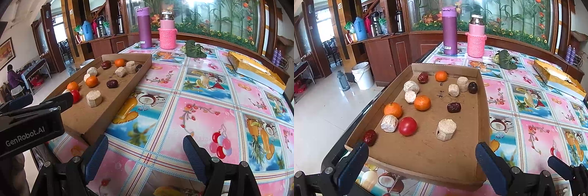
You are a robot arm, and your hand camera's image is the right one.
- To pick up the red tomato at (408, 126), how wide is it across?
[1] 32mm
[2] 9mm
[3] 14mm
[4] 21mm
- [1]
- Tell me how far into the scene the white bucket at (363, 75) sits, measured from the camera.
[1] 5335mm
[2] 3029mm
[3] 1719mm
- [3]
- Does the shallow cardboard tray at (484, 111) or the purple flask at (450, 31) sit farther from the camera?
[1] the purple flask
[2] the shallow cardboard tray
- [1]
